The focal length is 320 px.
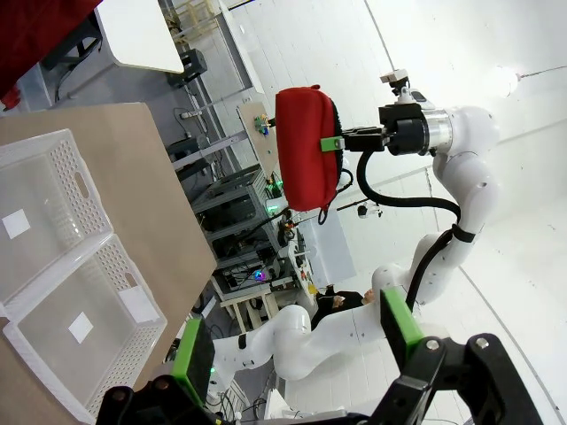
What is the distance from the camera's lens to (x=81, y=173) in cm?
49.6

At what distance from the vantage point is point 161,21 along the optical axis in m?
1.20

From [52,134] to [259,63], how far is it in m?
3.70

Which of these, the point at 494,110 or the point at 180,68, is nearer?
the point at 180,68

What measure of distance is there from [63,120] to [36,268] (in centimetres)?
32.4

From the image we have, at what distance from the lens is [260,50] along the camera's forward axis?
360.0 cm

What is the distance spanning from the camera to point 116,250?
21.46 inches

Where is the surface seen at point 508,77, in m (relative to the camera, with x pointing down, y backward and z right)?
(-1.678, -2.917, 2.660)

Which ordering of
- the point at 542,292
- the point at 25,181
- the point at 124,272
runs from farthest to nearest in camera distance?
the point at 542,292 > the point at 124,272 > the point at 25,181

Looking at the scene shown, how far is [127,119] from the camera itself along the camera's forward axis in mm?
794

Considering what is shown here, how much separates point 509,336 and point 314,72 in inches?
140.82

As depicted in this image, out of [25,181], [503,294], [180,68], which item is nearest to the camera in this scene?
[25,181]

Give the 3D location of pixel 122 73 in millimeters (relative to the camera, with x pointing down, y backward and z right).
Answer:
(-1242, -2319, -1388)

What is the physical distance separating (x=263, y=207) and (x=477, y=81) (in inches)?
125.40

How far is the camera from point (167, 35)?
122.8 cm

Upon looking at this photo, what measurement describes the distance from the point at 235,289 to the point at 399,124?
265.3 cm

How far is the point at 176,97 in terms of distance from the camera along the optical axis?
330.8 centimetres

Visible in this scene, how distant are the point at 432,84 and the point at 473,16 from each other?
3.808ft

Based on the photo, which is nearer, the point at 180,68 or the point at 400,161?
the point at 180,68

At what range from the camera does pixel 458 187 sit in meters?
0.53

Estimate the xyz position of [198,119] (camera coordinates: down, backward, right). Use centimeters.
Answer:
(-123.9, -380.6, -107.5)

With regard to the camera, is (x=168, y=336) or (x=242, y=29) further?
(x=242, y=29)

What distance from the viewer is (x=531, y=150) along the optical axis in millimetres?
3476
